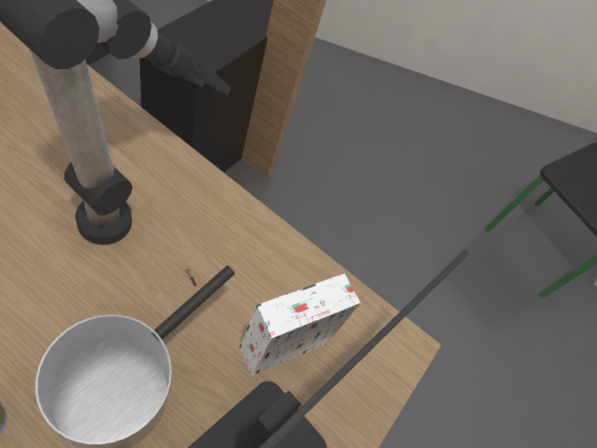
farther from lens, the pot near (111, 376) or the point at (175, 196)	the point at (175, 196)
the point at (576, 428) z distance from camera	205.1 cm
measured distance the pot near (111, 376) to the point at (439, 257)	174.8 cm
